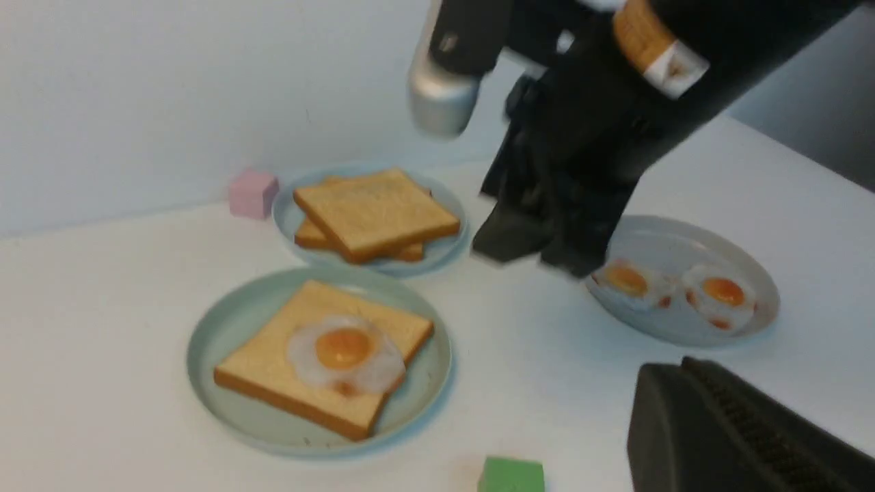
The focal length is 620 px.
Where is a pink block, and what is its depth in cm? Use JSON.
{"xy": [253, 192], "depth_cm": 59.6}
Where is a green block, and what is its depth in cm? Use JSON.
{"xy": [511, 474], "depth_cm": 37.5}
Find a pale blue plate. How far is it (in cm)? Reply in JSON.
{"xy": [288, 219], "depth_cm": 60.9}
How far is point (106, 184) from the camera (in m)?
0.56
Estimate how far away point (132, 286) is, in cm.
51.9
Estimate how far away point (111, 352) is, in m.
0.46
